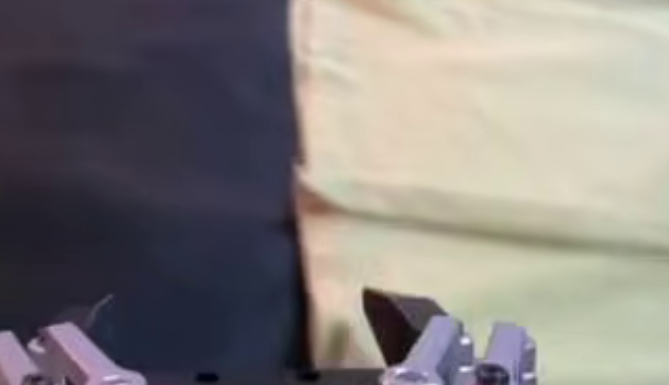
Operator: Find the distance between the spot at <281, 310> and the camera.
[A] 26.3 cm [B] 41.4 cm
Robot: [A]
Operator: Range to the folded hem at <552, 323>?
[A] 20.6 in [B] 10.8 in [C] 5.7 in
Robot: [B]
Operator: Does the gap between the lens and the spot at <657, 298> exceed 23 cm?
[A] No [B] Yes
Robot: [B]
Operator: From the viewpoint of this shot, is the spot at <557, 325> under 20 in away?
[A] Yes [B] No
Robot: [A]
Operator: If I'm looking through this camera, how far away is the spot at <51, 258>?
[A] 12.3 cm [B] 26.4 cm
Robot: [B]
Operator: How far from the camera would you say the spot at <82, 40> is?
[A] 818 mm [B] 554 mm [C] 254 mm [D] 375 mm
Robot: [D]
